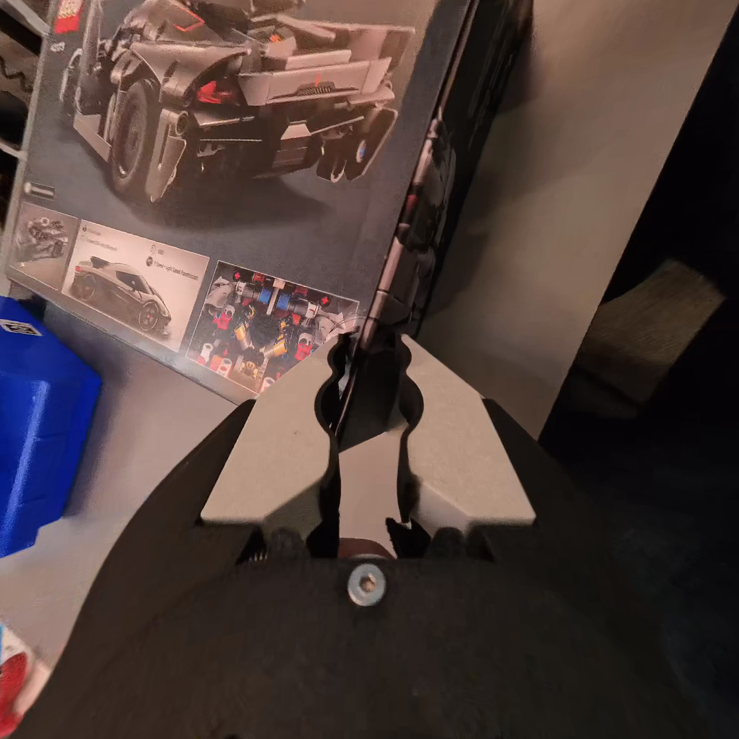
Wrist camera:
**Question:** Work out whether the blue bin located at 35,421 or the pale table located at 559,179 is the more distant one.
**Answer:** The blue bin.

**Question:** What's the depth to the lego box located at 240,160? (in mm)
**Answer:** 174 mm.

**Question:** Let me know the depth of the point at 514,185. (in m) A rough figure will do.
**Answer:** 0.18 m.

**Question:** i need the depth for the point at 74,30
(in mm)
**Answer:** 251 mm.

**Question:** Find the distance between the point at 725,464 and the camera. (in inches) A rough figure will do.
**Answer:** 7 in.

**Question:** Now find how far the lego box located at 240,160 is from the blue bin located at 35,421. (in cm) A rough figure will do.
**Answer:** 32 cm.

